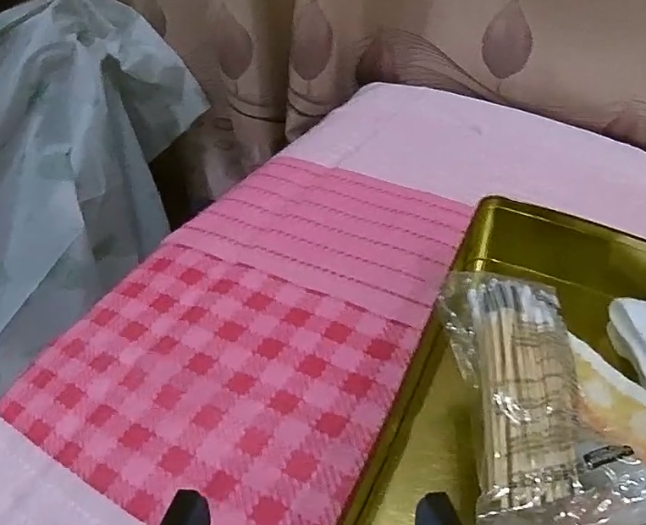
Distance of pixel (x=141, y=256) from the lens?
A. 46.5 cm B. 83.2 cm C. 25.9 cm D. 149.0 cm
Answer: B.
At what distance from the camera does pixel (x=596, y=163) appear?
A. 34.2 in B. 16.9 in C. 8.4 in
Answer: B.
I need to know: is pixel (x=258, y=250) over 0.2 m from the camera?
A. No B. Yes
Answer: B.
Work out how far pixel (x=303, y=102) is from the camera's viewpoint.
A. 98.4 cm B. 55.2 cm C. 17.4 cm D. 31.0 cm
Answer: B.
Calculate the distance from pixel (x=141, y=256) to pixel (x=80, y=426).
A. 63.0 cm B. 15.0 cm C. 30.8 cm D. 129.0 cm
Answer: A.
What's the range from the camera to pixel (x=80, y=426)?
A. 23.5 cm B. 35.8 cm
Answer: A.
